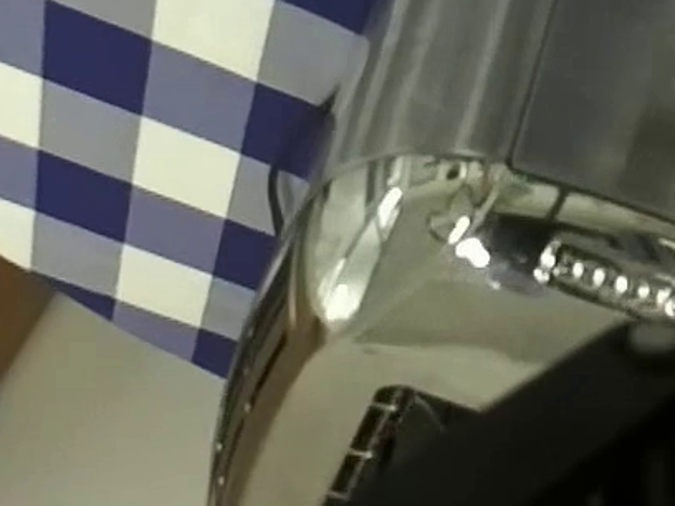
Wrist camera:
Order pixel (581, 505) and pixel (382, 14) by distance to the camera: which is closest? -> Pixel (581, 505) is closer.
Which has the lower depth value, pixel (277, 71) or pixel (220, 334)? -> Should be pixel (277, 71).
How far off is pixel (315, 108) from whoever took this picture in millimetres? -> Roughly 463 mm.
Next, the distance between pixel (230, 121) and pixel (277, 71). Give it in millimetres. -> Best guess: 37 mm.
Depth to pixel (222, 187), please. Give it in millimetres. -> 516 mm, roughly.
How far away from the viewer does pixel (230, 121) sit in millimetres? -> Approximately 483 mm.
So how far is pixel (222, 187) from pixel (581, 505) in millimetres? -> Around 421 mm, point to point.
